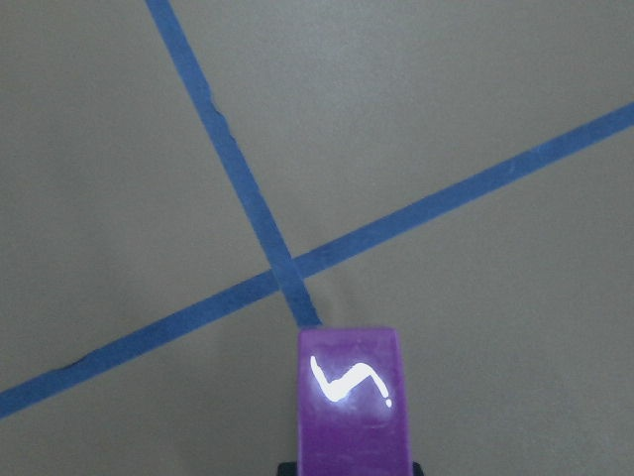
distance from the surface at [245, 356] to the surface at [352, 159] - 3.8 inches
camera depth of the surface at [187, 135] - 8.1 inches
sensor-to-surface at [501, 203] distance - 8.0 inches
depth to the surface at [245, 356] - 7.6 inches
the surface at [554, 314] distance from lens - 7.7 inches
the surface at [187, 135] to the surface at [25, 141] straight line - 2.9 inches
the surface at [492, 202] distance from lens - 8.0 inches
